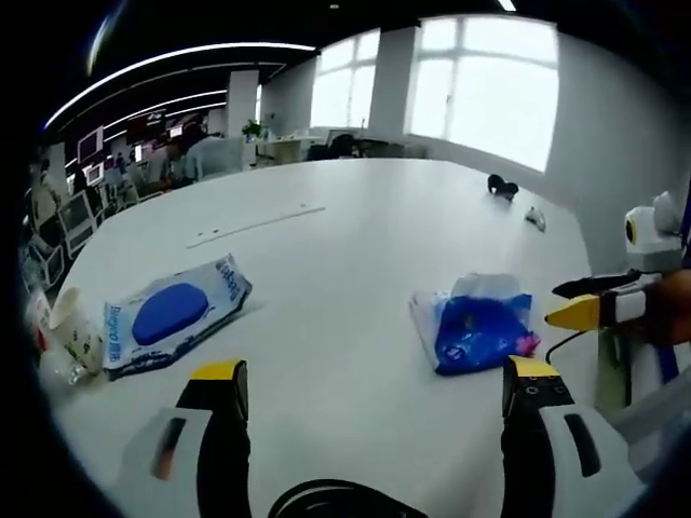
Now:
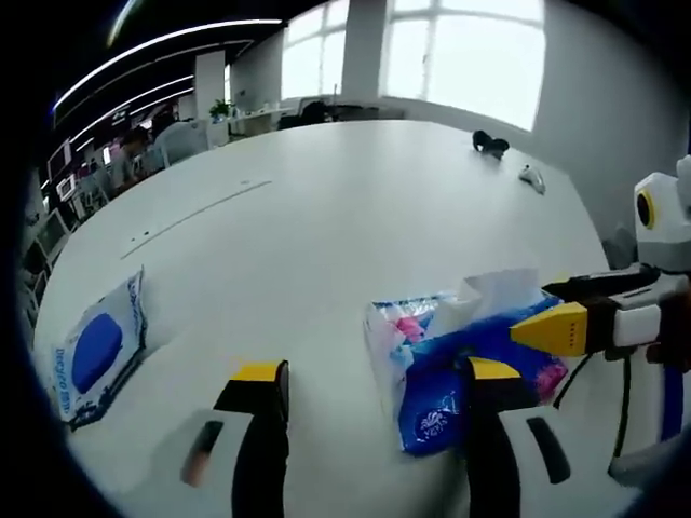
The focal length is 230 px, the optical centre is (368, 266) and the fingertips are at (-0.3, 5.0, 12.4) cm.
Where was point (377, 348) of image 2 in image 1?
[420, 315]
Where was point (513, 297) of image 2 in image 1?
[500, 290]
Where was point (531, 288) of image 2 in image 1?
[516, 287]
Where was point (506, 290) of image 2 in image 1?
[498, 286]
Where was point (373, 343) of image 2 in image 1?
[416, 313]
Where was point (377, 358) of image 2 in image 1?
[419, 321]
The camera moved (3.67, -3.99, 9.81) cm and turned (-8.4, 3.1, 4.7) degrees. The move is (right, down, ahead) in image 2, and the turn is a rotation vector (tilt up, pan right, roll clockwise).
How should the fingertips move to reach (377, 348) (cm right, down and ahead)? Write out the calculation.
In image 1: (420, 315)
Lens distortion: small
Corrected for the turn = (420, 315) rotated by (8.4, -3.1, -4.7) degrees = (409, 277)
Shift in y = 277 - 348 = -71 px
Pixels from centre = 277 - 266 = 11 px
Depth = (focal length · move down - pixels from centre · move ahead) / shift = (230 · (-3.99) - 11 · 9.81) / (-71) = (-917.7 - 107.91) / (-71) = -1025.61 / (-71) = 14.4 cm
Right of the camera ≈ 0.6 cm
Down from the camera ≈ 5.4 cm
Offset = (right, down, depth) - fingertips = (0.6, 5.4, 14.4) - (-0.3, 5.0, 12.4) = (0.9, 0.4, 2.0) cm
Between the fingers? no
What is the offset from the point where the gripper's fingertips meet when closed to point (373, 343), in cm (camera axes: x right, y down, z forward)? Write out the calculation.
In image 1: (416, 313)
Lens distortion: small
Corrected for the turn = (416, 313) rotated by (8.4, -3.1, -4.7) degrees = (405, 275)
Shift in y = 275 - 343 = -68 px
Pixels from centre = 275 - 266 = 9 px
Depth = (focal length · move down - pixels from centre · move ahead) / shift = (230 · (-3.99) - 9 · 9.81) / (-68) = (-917.7 - 88.29) / (-68) = -1005.99 / (-68) = 14.8 cm
Right of the camera ≈ 0.3 cm
Down from the camera ≈ 5.2 cm
Offset = (right, down, depth) - fingertips = (0.3, 5.2, 14.8) - (-0.3, 5.0, 12.4) = (0.6, 0.2, 2.4) cm
Between the fingers? no
